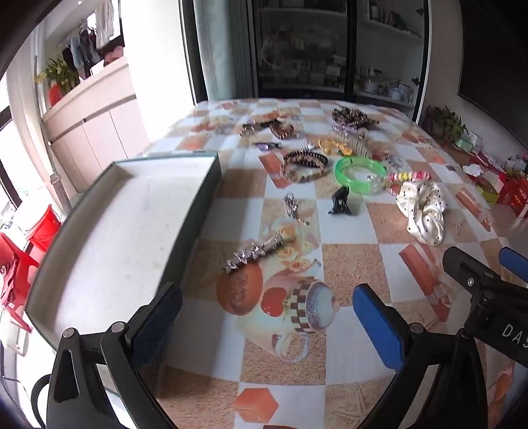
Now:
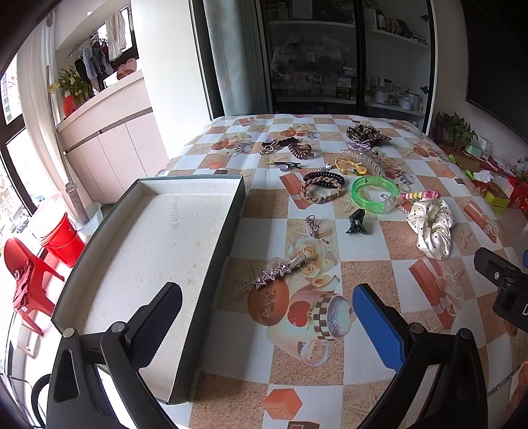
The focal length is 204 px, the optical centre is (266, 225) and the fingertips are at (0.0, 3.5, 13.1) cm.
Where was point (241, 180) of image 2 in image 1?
[216, 158]
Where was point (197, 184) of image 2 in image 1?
[170, 165]
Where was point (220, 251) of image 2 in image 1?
[189, 232]
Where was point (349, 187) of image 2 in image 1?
[333, 167]
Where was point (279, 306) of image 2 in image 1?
[251, 292]
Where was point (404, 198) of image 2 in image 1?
[393, 179]
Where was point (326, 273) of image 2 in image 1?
[305, 256]
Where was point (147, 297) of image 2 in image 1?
[112, 284]
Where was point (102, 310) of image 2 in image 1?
[71, 299]
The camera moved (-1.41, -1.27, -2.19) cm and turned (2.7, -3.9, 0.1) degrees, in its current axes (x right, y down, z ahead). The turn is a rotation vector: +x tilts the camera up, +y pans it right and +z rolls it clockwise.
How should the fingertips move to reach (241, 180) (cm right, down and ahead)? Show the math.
Match in image 1: (216, 158)
Lens distortion: too large to triangulate
Depth by eye ≈ 28.5 cm
Right of the camera ≈ -3.6 cm
Down from the camera ≈ -6.6 cm
Offset = (right, down, depth) - fingertips = (-3.6, -6.6, 28.5) - (0.0, 3.5, 13.1) = (-3.6, -10.1, 15.4) cm
Between the fingers? no
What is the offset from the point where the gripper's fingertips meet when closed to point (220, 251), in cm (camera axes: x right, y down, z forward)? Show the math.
Match in image 1: (189, 232)
Lens distortion: too large to triangulate
Depth by eye ≈ 21.9 cm
Right of the camera = (x - centre x) · depth / focal length = (220 - 266) · 21.9 / 204 = -4.9 cm
Down from the camera = (y - centre y) · depth / focal length = (251 - 225) · 21.9 / 204 = 2.8 cm
Offset = (right, down, depth) - fingertips = (-4.9, 2.8, 21.9) - (0.0, 3.5, 13.1) = (-4.9, -0.7, 8.8) cm
Between the fingers? no
